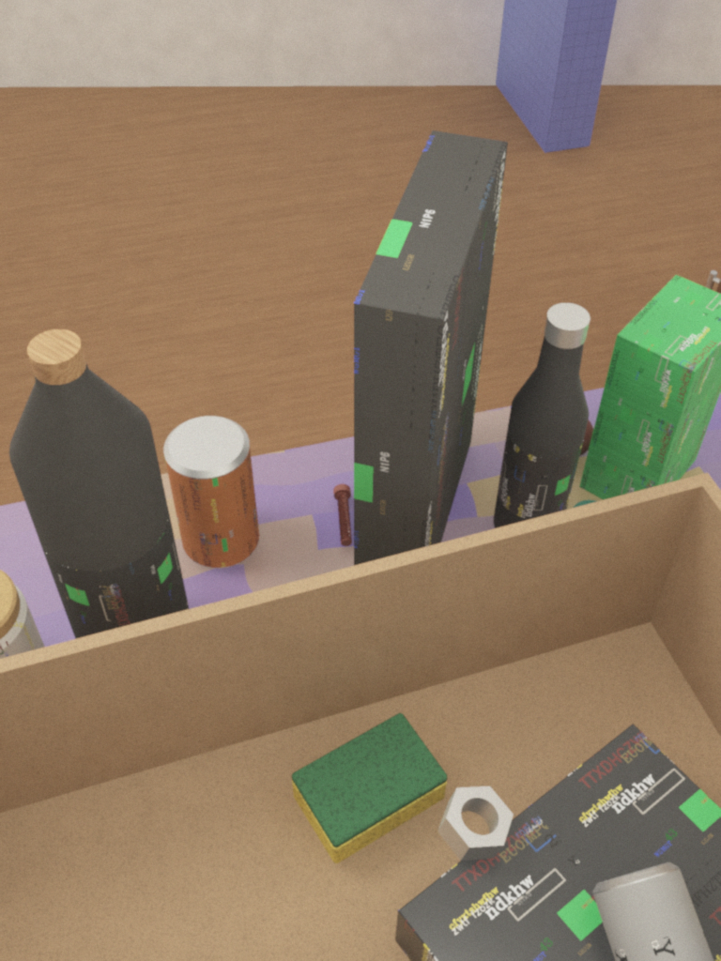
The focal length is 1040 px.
What is the Euclidean distance between the box @ (423,345) and the bottle @ (545,424)?
1) 0.09 m
2) 0.19 m
2
What is the Euclidean distance between point (102,484) and point (105,771)?
1) 0.23 m
2) 0.16 m
1
What is the Euclidean distance between point (361,210) and point (395,331)?
1) 1.93 m
2) 0.83 m
3) 0.54 m
4) 1.26 m
1
What is the Euclidean distance between point (434,587) and point (486,789)?
1) 0.13 m
2) 0.19 m
1
What's the depth of point (361,210) in this frame?
1) 1.21 m
2) 2.47 m
3) 0.59 m
2
Would you say the bottle @ (545,424) or the box @ (423,345) is farther from the camera?
1) the bottle
2) the box
1
Depth to point (434,587), please.
1) 2.99 m
2) 0.70 m
3) 1.45 m
2
I want the one farther from the camera, point (395,331) or point (105,771).
1) point (105,771)
2) point (395,331)
1
